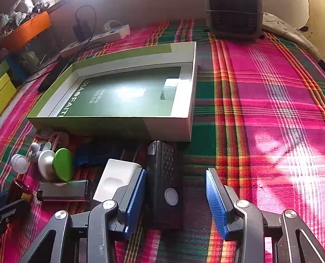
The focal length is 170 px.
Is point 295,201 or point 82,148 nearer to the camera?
point 295,201

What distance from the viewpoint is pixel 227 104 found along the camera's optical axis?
17.4 centimetres

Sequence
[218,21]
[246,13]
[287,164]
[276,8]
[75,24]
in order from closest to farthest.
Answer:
1. [287,164]
2. [246,13]
3. [218,21]
4. [276,8]
5. [75,24]

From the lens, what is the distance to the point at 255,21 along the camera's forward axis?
0.23 m

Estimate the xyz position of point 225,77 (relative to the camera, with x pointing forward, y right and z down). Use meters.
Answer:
(0.203, 0.083, -0.073)

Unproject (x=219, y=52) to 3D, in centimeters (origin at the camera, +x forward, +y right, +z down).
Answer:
(25.2, 9.7, -13.7)

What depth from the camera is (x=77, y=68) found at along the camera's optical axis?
0.28m

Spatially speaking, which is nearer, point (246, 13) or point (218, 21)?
point (246, 13)

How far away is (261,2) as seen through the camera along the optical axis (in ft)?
0.65

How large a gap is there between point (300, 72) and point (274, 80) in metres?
0.07

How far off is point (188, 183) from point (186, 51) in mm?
185

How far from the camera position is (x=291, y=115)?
14.5cm

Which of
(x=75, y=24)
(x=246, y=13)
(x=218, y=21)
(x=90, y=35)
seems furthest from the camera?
(x=90, y=35)

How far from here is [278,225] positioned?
0.06 meters

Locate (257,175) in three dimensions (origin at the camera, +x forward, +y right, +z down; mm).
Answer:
(119, 78, 37)

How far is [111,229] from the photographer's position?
6.4 cm

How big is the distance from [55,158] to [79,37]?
47.4 cm

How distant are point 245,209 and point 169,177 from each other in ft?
0.20

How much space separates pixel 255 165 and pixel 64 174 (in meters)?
0.18

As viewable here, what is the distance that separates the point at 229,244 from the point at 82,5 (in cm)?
72.1

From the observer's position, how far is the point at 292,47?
24.3cm

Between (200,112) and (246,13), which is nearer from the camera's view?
(200,112)

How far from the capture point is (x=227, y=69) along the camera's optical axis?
8.47 inches
